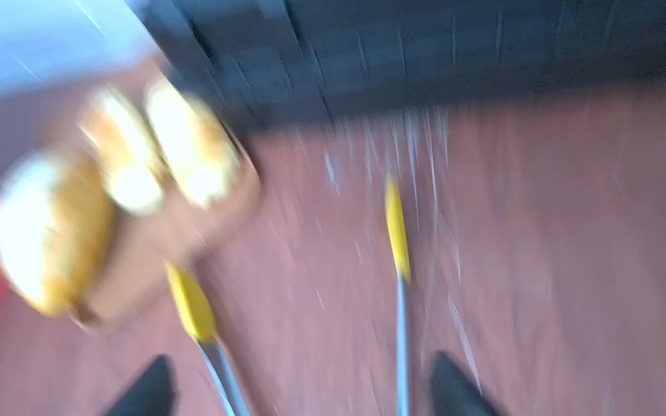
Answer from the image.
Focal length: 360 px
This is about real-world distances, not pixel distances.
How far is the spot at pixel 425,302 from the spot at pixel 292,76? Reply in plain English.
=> They're about 18.8 centimeters apart.
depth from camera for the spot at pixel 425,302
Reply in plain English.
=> The spot at pixel 425,302 sits about 28.0 centimeters away.
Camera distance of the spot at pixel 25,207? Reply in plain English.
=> 30.2 centimeters from the camera.
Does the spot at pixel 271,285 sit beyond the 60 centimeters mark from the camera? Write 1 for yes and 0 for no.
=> 0
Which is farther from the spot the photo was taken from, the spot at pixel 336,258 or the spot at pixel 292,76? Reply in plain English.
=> The spot at pixel 336,258 is farther.
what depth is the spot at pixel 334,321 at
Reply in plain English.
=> The camera is 29.1 centimeters from the spot at pixel 334,321.
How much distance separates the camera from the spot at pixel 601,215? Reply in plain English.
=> 27.2 centimeters or so.
